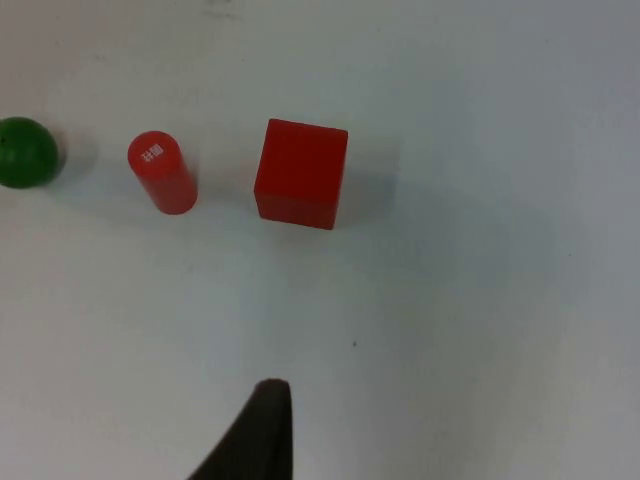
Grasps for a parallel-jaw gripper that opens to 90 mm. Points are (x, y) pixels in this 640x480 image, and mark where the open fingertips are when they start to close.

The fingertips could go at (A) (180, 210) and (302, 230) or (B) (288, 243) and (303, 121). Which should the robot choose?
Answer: B

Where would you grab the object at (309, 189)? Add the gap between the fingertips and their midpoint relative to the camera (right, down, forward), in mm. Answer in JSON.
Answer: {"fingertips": [[247, 173], [359, 191]], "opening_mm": 70, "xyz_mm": [-10, -47, 378]}

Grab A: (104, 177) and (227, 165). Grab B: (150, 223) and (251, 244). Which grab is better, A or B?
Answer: A

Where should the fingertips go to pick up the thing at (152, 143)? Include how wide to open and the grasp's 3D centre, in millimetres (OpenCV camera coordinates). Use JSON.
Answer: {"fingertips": [[126, 196], [204, 158]], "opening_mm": 51, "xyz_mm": [-92, -48, 368]}

